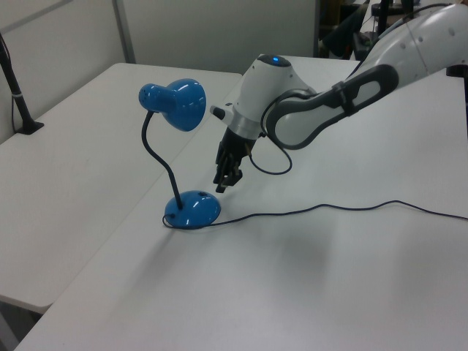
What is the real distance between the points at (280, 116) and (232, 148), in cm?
18.7
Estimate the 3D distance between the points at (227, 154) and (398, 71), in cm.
42.8
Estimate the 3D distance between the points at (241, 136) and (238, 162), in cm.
7.7
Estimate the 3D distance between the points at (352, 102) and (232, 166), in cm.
32.4
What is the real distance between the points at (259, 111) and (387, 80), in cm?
26.7
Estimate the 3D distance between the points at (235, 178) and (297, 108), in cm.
25.3
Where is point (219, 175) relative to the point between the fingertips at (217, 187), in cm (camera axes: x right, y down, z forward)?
0.6, -3.1, -0.6
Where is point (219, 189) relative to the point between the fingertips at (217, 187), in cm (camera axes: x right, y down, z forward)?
0.7, 0.3, -3.3
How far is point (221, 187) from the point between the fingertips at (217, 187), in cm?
3.7
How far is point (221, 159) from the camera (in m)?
1.078
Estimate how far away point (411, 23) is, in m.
0.821
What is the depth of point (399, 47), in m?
0.808
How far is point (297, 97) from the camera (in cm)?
89.1
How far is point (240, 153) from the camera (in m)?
1.017
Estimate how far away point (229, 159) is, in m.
1.043
